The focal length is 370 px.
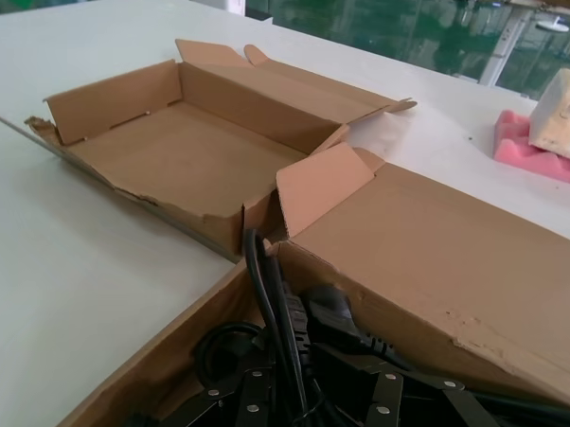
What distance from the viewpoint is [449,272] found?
26.9cm

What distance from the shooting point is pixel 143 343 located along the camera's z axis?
242 millimetres

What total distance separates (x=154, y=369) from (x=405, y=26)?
4.47 m

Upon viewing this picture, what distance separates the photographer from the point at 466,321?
0.23m

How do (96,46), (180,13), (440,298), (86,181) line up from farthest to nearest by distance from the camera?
(180,13), (96,46), (86,181), (440,298)

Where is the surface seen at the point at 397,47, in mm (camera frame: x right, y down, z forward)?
(999, -1477, 3307)

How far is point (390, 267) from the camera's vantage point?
261 mm

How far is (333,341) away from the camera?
0.685 feet

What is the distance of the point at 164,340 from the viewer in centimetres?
19.4

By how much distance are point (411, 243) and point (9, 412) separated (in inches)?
11.12

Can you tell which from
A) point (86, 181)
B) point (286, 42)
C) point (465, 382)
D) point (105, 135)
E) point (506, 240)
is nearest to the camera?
point (465, 382)

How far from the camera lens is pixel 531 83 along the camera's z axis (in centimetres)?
281.8

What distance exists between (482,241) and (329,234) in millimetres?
140

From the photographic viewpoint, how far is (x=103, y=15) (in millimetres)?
754

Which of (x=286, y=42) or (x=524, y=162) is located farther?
(x=286, y=42)

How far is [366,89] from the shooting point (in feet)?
1.95

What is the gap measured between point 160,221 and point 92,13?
66.3 centimetres

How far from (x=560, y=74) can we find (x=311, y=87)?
1.029 ft

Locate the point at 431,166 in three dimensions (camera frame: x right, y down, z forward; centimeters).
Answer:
(17.1, -5.5, 43.5)

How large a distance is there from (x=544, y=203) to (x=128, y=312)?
425 mm

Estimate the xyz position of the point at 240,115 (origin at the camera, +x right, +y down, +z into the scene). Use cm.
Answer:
(-5.5, -12.0, 45.4)

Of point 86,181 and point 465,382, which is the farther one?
point 86,181

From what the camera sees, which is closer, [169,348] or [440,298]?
[169,348]
